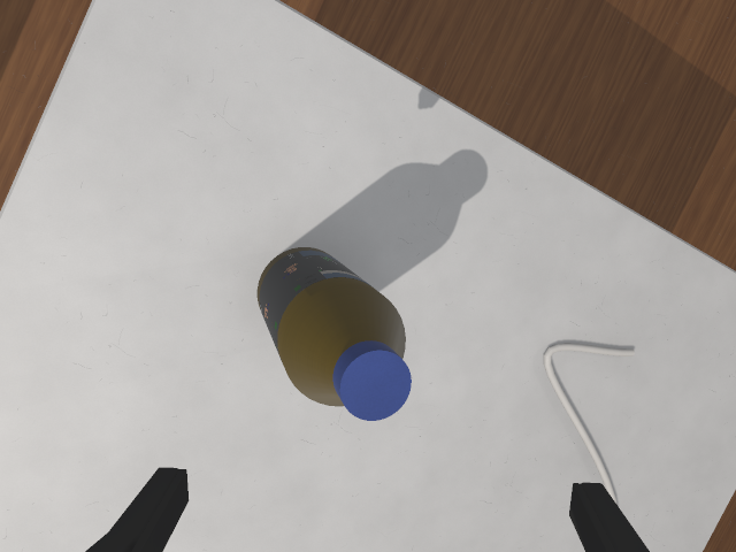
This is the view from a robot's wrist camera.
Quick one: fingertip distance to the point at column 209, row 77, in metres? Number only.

0.291

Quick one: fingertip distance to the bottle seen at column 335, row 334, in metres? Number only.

0.116

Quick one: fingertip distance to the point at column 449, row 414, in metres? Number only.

0.312

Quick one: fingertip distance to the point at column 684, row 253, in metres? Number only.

0.423

